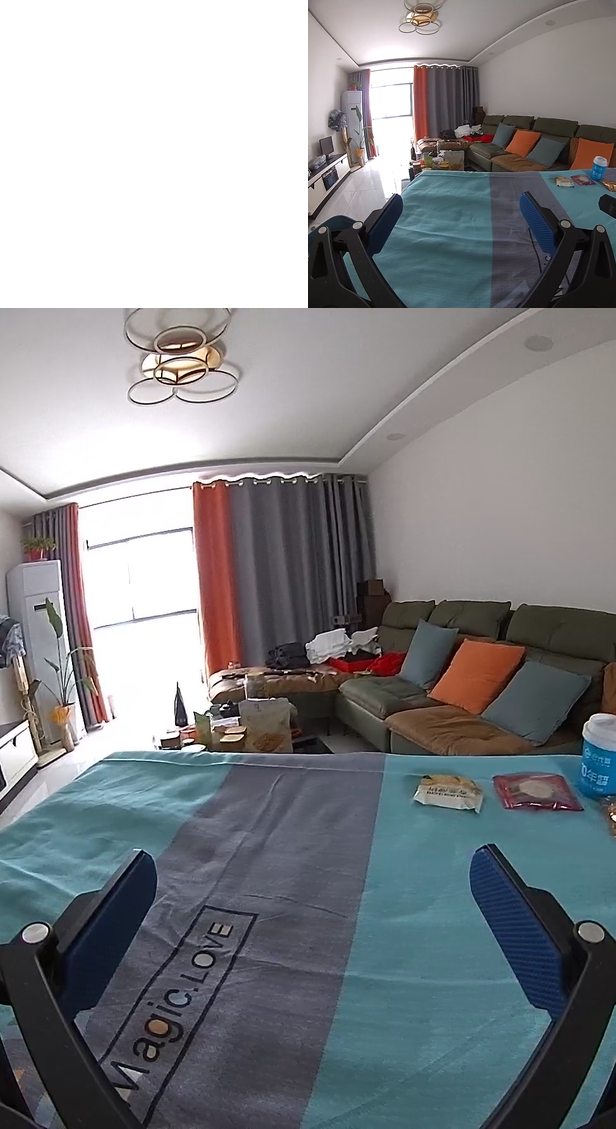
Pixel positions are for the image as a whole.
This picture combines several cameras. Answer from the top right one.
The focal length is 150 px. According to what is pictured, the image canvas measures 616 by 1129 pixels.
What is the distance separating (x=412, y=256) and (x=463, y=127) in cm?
301.7

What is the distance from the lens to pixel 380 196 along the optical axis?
159.4cm

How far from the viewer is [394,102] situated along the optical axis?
3.29 m

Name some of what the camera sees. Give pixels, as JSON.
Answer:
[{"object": "teal bin", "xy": [329, 226]}]

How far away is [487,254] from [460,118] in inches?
146.19

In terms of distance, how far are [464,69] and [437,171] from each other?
3.79 meters

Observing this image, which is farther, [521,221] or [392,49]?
[392,49]

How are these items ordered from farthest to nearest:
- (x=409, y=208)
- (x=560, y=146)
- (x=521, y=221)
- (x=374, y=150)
(x=374, y=150)
(x=560, y=146)
(x=409, y=208)
(x=521, y=221)

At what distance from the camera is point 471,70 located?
3519 millimetres

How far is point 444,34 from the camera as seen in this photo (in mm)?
1816

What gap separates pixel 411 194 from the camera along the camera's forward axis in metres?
0.32

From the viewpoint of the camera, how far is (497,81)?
282.8cm

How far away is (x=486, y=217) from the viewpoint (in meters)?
0.25

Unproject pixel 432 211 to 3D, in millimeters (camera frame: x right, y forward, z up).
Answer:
(-57, 266, -112)

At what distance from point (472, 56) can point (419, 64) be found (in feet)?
4.35

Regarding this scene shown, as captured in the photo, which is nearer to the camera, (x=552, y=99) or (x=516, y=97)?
(x=552, y=99)

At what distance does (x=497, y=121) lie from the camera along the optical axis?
2.65 meters

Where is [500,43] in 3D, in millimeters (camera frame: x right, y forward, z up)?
(699, 2026, 2011)
